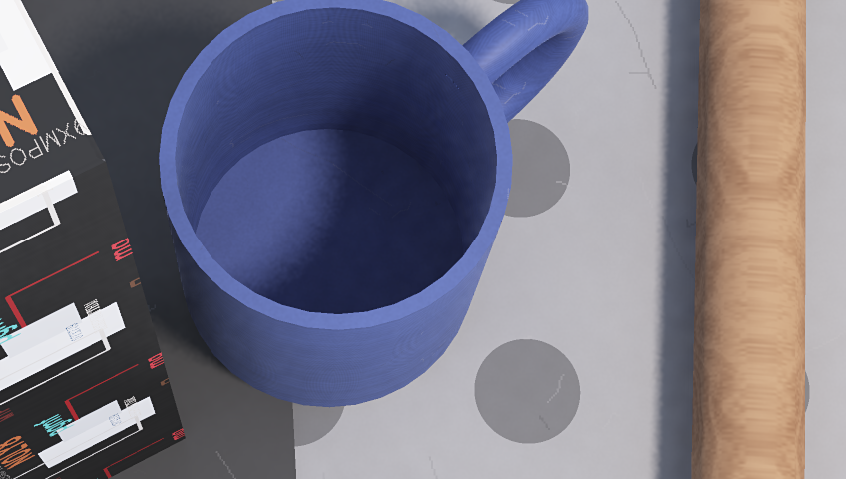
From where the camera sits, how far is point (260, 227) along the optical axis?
45.1 cm

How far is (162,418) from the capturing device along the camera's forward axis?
1.336 feet

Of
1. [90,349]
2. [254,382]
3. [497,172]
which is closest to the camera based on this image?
[90,349]

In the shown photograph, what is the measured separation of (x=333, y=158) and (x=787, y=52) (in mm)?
107

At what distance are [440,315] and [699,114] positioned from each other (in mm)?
98

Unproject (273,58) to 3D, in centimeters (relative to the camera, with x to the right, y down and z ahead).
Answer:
(-3.1, -3.7, 40.6)

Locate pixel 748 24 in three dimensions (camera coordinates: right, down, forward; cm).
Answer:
(7.4, -4.9, 45.1)

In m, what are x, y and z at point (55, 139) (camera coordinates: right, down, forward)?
(-0.046, -0.012, 0.245)

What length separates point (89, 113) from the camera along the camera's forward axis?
460mm

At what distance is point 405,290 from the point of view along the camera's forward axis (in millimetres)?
449

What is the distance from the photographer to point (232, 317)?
0.388 meters

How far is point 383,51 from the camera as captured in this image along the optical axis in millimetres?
406

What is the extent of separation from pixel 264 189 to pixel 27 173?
0.689 feet

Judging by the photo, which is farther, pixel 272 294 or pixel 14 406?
pixel 272 294

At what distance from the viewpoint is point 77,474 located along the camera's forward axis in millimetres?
415

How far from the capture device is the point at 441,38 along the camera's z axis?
1.270ft

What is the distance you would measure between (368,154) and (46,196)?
0.704 ft

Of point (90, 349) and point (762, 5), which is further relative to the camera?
point (762, 5)

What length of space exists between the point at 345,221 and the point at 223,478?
0.065 meters

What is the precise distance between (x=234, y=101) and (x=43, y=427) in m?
0.089

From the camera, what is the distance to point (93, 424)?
379mm

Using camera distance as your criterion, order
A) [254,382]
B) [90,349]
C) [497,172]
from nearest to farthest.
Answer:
[90,349] → [497,172] → [254,382]
